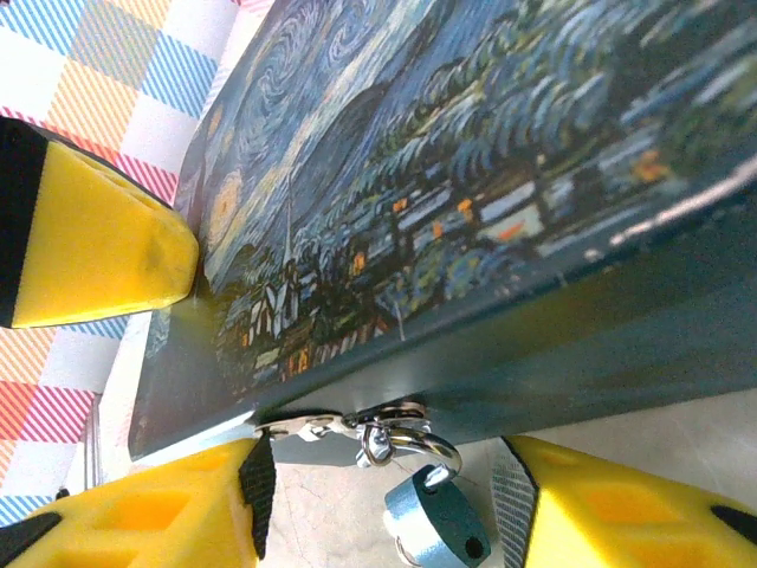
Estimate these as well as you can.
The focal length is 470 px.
Is the gripper's alignment error with respect to the padlock near 433,535 more than 20 millimetres?
Answer: yes
Would the painted tin near 497,201 need to be moved right to sit directly in line with the unmoving gripper?
Answer: no
Which direction on screen, down or up, brings the clasp near 355,426 to the painted tin near 497,201?
Answer: up
